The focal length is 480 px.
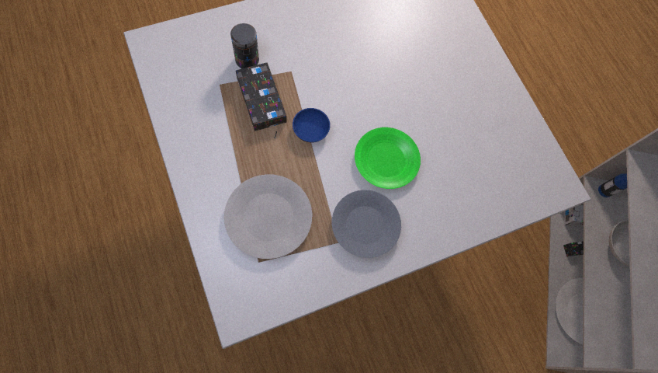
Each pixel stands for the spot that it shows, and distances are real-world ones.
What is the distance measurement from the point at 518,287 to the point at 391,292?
50.4 cm

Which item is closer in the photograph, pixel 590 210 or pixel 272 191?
pixel 272 191

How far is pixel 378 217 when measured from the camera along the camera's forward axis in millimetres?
1217

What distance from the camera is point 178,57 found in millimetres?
1332

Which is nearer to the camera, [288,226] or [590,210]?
[288,226]

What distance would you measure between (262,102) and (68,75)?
1231mm

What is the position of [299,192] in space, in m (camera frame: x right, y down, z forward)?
(-0.075, 0.015, 1.209)

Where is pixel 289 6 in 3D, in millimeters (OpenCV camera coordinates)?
(-116, -530, 1419)

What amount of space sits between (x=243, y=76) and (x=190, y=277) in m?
0.860

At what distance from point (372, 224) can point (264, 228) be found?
269mm

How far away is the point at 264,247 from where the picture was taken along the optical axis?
1.161 metres

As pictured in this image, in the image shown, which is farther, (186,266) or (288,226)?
(186,266)

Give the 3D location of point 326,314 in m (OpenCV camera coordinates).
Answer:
(-0.010, 0.474, 1.784)

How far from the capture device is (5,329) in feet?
5.521

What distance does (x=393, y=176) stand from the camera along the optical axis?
125.8 centimetres

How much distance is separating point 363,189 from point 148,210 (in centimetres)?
100.7

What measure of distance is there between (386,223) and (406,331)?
740 mm

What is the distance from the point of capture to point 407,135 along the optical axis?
128.4cm

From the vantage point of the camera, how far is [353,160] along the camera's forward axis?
4.163ft

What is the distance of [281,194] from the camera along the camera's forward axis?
3.983 ft

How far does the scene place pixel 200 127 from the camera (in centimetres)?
126.7
